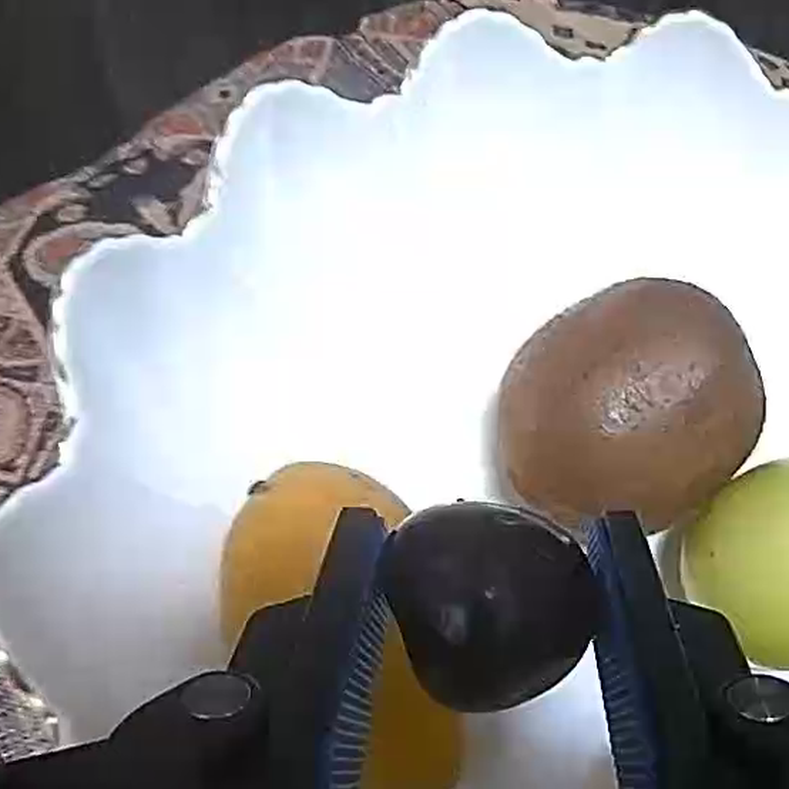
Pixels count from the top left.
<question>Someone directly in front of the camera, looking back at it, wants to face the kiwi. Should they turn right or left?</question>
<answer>left</answer>
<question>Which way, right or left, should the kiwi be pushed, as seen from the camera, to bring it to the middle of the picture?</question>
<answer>left</answer>
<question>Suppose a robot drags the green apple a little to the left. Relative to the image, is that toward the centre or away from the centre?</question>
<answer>toward the centre</answer>
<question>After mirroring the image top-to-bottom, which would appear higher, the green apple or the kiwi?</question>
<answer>the green apple</answer>
